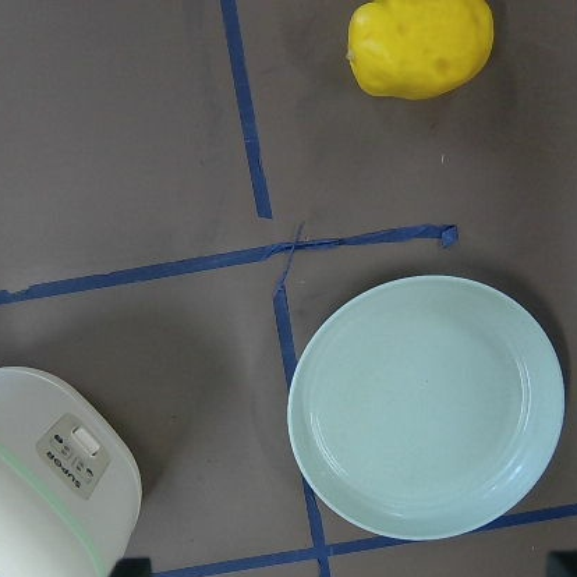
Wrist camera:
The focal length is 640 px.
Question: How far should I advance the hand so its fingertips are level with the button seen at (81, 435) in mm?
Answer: Around 244 mm.

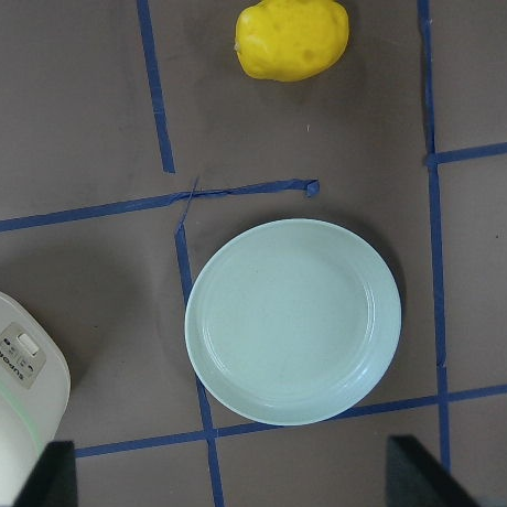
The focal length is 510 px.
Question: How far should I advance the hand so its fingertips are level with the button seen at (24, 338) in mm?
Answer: Around 252 mm.

